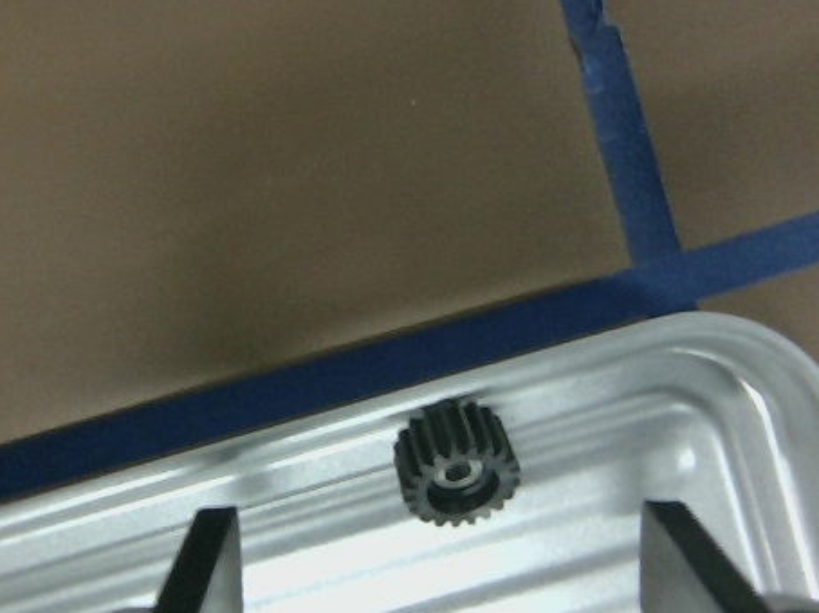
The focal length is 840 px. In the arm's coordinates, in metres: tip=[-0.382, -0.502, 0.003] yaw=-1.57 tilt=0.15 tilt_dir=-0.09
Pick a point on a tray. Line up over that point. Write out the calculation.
Tray: pixel (778, 381)
Going straight down, the gripper lands at: (434, 529)
Offset right in the image ≈ 0.066 m
Offset up in the image ≈ 0.029 m
Image right, in the arm's axes = (cos(yaw), sin(yaw)) = (cos(-1.57), sin(-1.57)) = (0.001, -1.000)
Image up, in the arm's axes = (-sin(yaw), cos(yaw)) = (1.000, 0.001)
Move = offset right × image right + offset up × image up = 0.066 × (0.001, -1.000) + 0.029 × (1.000, 0.001) = (0.029, -0.066) m
Goal = tip + move = (-0.382, -0.502) + (0.029, -0.066) = (-0.353, -0.568) m
Length of the move = √(0.029² + (-0.066)²) = 0.072 m
Lined up before the move (within 0.02 m)? 0.072 ≥ 0.02, so no
